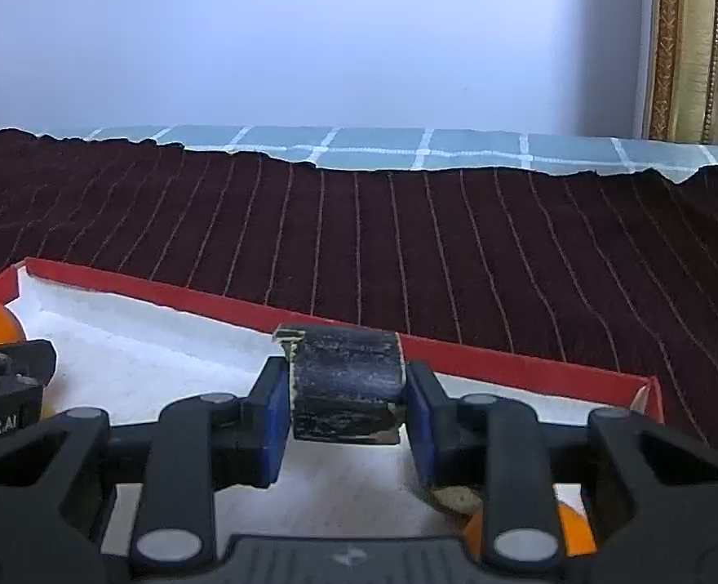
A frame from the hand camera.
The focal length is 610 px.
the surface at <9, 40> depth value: 92.8 centimetres
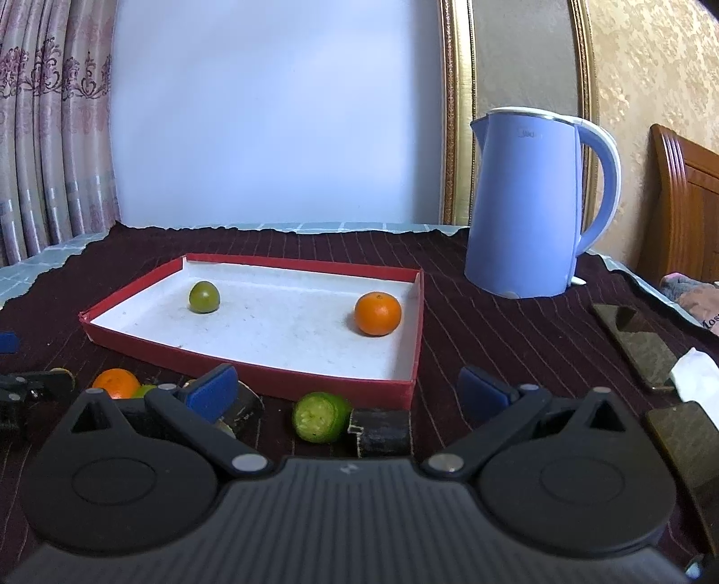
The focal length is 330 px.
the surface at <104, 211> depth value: 107.6 centimetres
